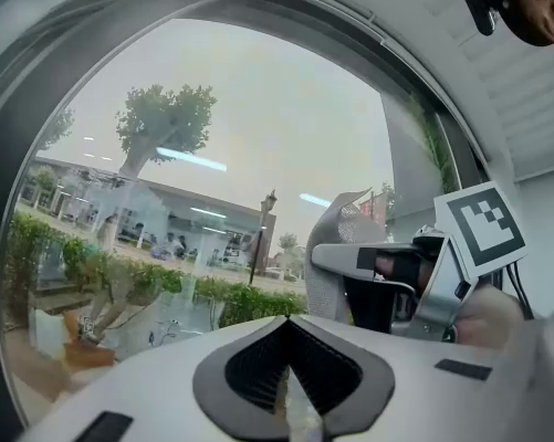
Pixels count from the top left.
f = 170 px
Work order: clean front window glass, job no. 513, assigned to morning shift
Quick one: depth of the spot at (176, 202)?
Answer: Roughly 49.1 centimetres
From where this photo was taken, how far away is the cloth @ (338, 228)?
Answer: Roughly 17.6 centimetres
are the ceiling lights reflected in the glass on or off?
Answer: They look on, showing as bright strips in the glass.
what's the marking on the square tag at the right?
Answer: black and white blocky fiducial pattern
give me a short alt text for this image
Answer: Fisheye gripper view facing a large window, with a tree, hedge and street outside.
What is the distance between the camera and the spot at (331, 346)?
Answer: Roughly 7.0 centimetres
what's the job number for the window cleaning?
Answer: job no. 513
